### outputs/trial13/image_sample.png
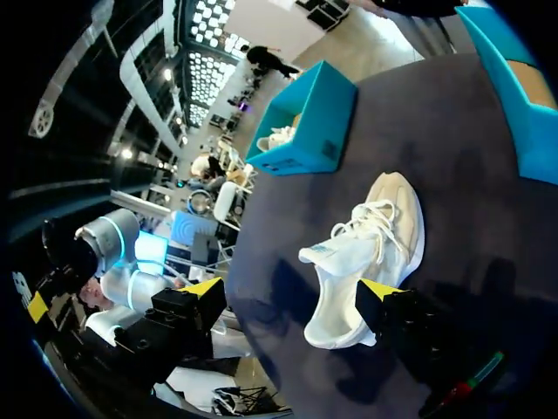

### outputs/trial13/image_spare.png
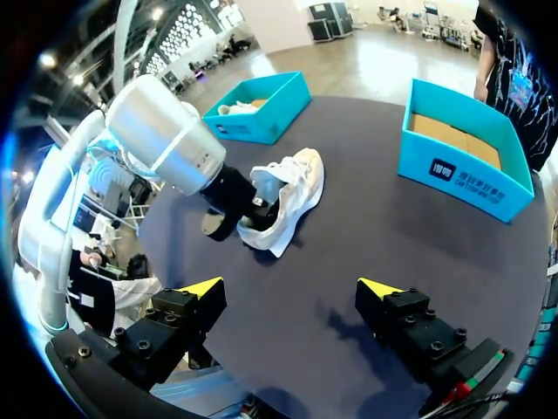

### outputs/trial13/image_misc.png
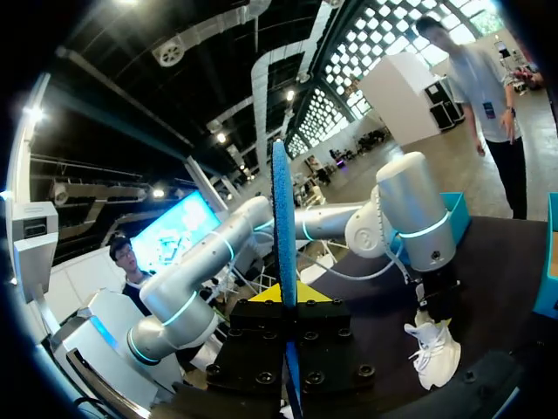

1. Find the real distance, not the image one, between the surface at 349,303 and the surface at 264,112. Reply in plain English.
Straight line: 7.360m.
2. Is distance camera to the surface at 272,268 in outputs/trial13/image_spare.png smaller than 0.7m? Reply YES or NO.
YES
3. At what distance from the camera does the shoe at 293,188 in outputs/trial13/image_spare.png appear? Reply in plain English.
Around 0.379m.
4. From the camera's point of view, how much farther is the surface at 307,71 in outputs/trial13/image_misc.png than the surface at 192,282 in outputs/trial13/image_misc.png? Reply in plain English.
Looks like 5.131m.
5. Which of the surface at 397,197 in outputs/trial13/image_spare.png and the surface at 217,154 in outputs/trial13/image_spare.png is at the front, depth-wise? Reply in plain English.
The closer one is the surface at 217,154 in outputs/trial13/image_spare.png.
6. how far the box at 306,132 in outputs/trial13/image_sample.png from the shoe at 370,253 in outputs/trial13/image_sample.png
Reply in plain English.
approx 0.298m
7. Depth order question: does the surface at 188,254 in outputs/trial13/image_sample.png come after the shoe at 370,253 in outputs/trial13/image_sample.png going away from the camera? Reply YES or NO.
YES
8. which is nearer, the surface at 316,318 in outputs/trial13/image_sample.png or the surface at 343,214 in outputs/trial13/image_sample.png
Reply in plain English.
Closer: the surface at 316,318 in outputs/trial13/image_sample.png
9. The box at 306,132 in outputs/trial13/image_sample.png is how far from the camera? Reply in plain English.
That's 0.376m.
